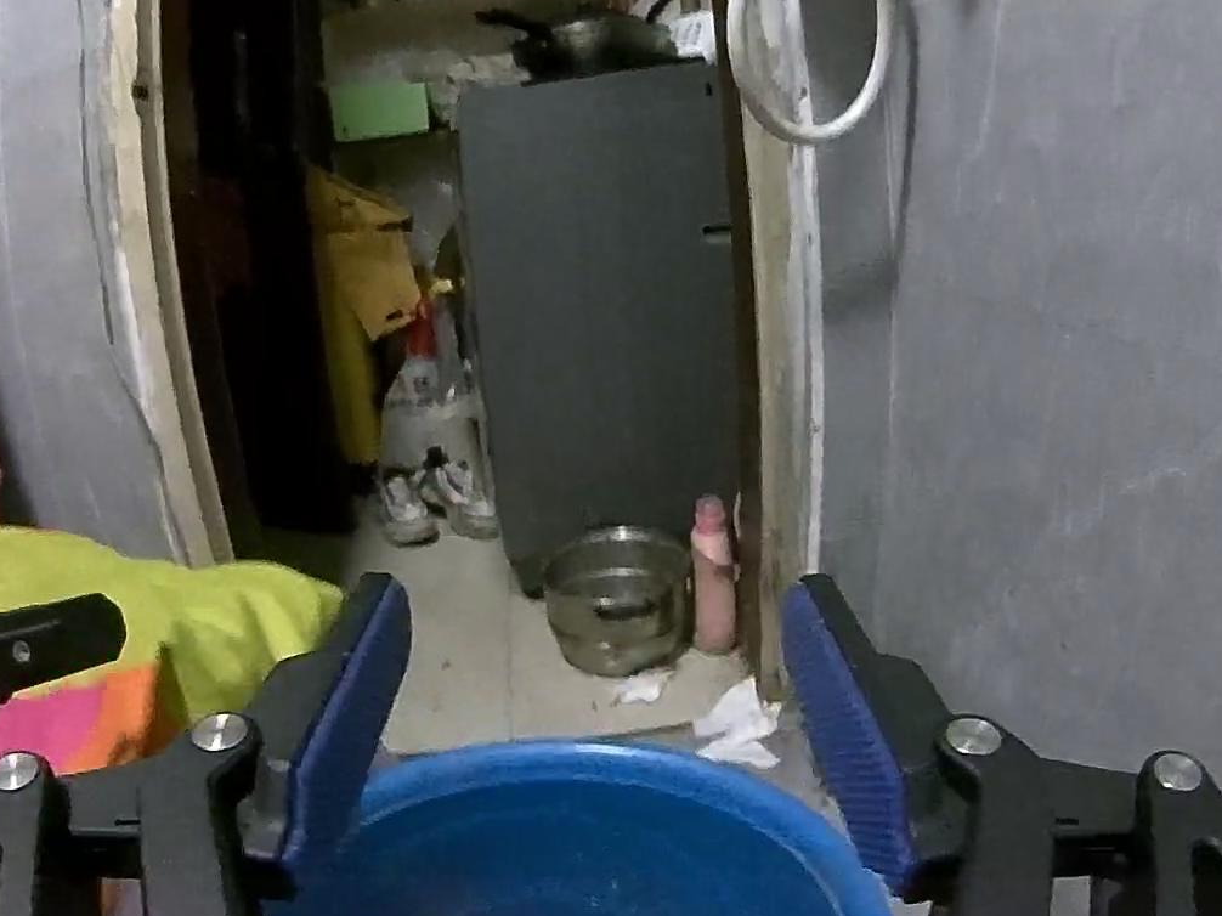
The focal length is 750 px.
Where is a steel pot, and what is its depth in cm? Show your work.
Position in the image: (612, 598)
Edge pixels: (544, 602), (691, 602)
Span in the image = 691 - 544 = 147 px
True span ≈ 21.0 cm
Depth = focal length · true span / span in the image = 750 · 21.0 / 147 = 107.1 cm
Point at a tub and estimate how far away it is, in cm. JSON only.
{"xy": [594, 895], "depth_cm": 34.8}
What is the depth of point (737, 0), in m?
0.568
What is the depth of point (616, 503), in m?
1.194
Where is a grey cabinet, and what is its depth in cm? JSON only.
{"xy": [606, 312], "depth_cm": 112.4}
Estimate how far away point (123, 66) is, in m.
0.646
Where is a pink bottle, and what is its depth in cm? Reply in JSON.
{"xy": [716, 567], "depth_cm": 101.4}
